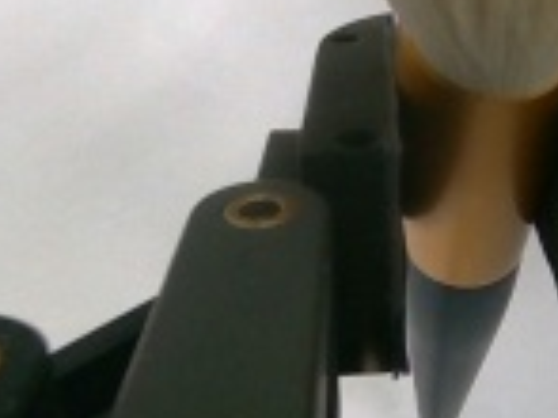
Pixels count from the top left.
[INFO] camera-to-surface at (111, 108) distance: 25 centimeters
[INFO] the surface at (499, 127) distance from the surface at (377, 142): 2 centimeters
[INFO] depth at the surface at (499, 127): 9 centimeters
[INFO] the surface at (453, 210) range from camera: 11 centimeters
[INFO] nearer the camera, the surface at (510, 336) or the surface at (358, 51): the surface at (358, 51)
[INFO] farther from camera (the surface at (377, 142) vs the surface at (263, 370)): the surface at (377, 142)
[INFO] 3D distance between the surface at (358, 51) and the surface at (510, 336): 15 centimeters
